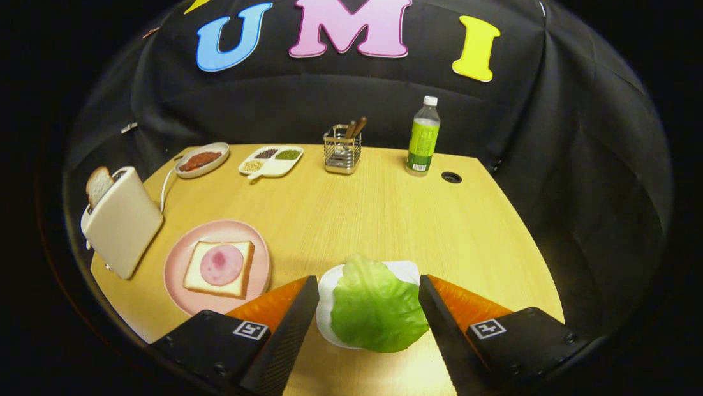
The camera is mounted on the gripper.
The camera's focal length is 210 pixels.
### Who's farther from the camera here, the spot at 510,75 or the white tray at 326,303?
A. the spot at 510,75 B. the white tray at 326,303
A. the spot at 510,75

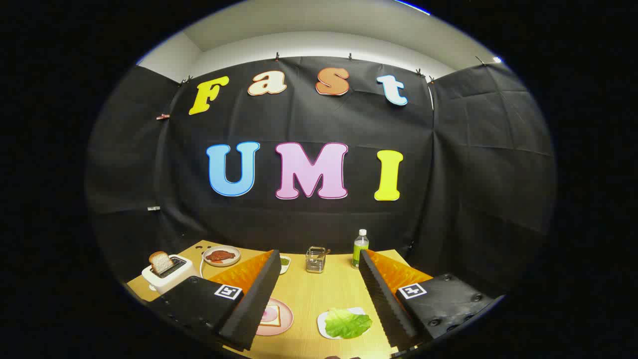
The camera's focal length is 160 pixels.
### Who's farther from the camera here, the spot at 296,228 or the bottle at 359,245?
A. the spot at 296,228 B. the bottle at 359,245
A. the spot at 296,228

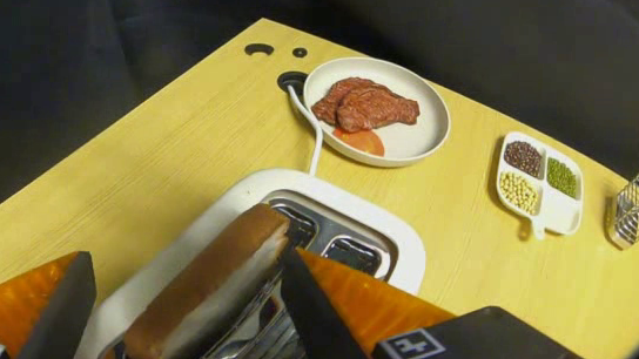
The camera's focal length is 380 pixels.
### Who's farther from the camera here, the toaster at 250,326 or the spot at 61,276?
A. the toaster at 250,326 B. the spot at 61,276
A. the toaster at 250,326

